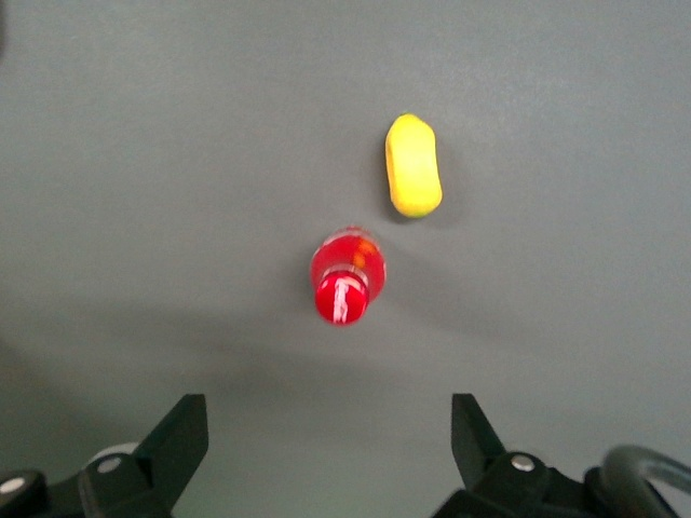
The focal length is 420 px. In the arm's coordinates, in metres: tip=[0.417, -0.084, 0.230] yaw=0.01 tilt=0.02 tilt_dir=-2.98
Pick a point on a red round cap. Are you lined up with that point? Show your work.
Red round cap: pixel (341, 297)
Where the gripper would land: (346, 283)
Offset right in the picture ~ 0.004 m
Offset up in the picture ~ 0.028 m (measured parallel to the ground, though from here the point appears below the landing spot)
Picture right, in the arm's axes = (cos(yaw), sin(yaw)) = (cos(0.01), sin(0.01)) = (1.000, 0.010)
Picture up, in the arm's axes = (-sin(yaw), cos(yaw)) = (-0.010, 1.000)
Move = offset right * picture right + offset up * picture up = 0.004 * (1.000, 0.010) + 0.028 * (-0.010, 1.000) = (0.004, 0.028) m
Goal = tip + move = (0.417, -0.084) + (0.004, 0.028) = (0.421, -0.056) m
Length of the move = sqrt(0.004**2 + 0.028**2) = 0.028 m
Lined up (within 0.02 m)? 0.028 >= 0.02, so no
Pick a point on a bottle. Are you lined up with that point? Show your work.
Bottle: pixel (349, 264)
Where the gripper would land: (346, 283)
Offset right in the picture ~ 0.007 m
Offset up in the picture ~ 0.041 m
Picture right, in the arm's axes = (cos(yaw), sin(yaw)) = (cos(0.01), sin(0.01)) = (1.000, 0.010)
Picture up, in the arm's axes = (-sin(yaw), cos(yaw)) = (-0.010, 1.000)
Move = offset right * picture right + offset up * picture up = 0.007 * (1.000, 0.010) + 0.041 * (-0.010, 1.000) = (0.007, 0.041) m
Goal = tip + move = (0.417, -0.084) + (0.007, 0.041) = (0.424, -0.043) m
Length of the move = sqrt(0.007**2 + 0.041**2) = 0.042 m
Lined up (within 0.02 m)? 0.042 >= 0.02, so no
